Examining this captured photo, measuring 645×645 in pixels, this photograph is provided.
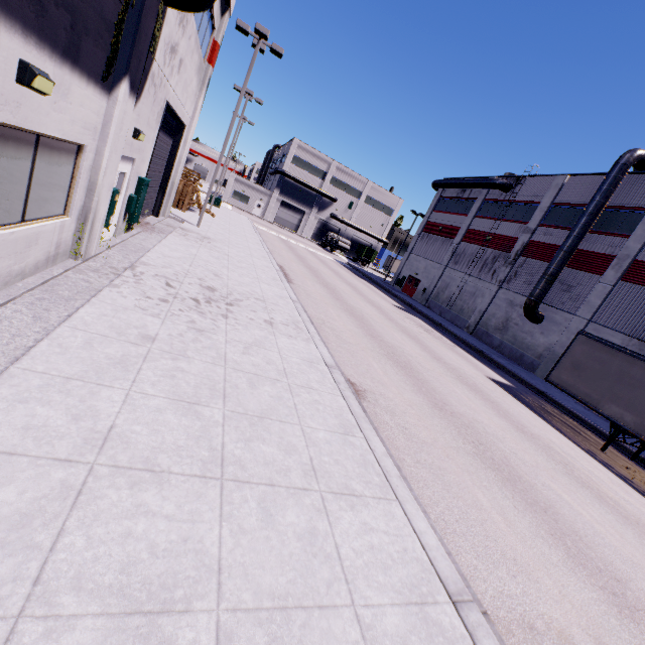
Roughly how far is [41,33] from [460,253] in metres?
35.7

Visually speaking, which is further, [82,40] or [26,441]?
[82,40]

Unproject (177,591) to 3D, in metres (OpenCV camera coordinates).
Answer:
(-1.12, 2.08, 2.49)

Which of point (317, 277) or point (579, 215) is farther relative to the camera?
point (579, 215)

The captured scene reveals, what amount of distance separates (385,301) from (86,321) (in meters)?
23.5

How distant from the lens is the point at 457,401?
10.7 metres

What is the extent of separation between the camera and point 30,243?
5.51 meters

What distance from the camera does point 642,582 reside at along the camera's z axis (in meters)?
5.81

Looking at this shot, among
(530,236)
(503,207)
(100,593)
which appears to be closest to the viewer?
(100,593)

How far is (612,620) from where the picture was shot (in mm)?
4609

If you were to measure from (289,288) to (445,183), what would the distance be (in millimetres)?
32738

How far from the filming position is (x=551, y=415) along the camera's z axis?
48.9 feet

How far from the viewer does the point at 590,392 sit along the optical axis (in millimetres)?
13883

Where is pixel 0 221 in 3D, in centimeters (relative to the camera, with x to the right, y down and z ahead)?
(-475, -150, 476)

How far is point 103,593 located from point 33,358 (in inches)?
120

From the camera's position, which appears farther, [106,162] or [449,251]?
[449,251]

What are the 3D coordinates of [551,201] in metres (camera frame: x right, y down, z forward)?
(18.91, -10.01, 26.59)

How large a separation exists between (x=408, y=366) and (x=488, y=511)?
6568mm

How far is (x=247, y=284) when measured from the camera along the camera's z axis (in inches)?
460

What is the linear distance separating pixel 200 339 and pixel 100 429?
117 inches

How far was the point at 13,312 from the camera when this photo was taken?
4.88 meters

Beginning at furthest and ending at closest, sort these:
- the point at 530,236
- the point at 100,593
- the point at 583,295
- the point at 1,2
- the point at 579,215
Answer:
the point at 530,236 → the point at 579,215 → the point at 583,295 → the point at 1,2 → the point at 100,593

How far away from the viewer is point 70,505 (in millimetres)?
2709
